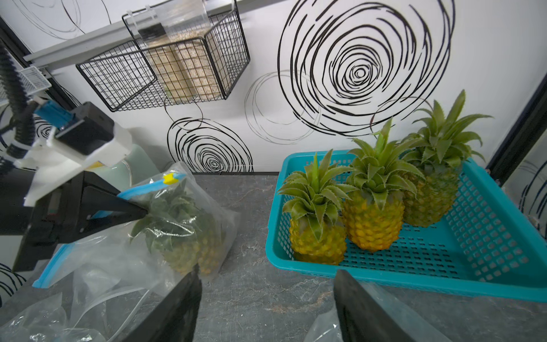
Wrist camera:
**Question:** Tell me which way, left or right, the TCP should go for the teal basket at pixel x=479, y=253.
A: left
B: right
**Answer:** B

**Question:** Forward distance along the gripper's pointing direction, fingertips to the pineapple at pixel x=439, y=154?
A: 11 centimetres
B: 6 centimetres
C: 19 centimetres
**Answer:** C

**Question:** gripper has to go right for the pineapple at pixel x=439, y=154?
A: Yes
B: No
**Answer:** A

**Question:** how much further does the gripper need to advance to be level with the teal basket
A: 15 centimetres
B: 3 centimetres
C: 7 centimetres
D: 1 centimetre
**Answer:** A

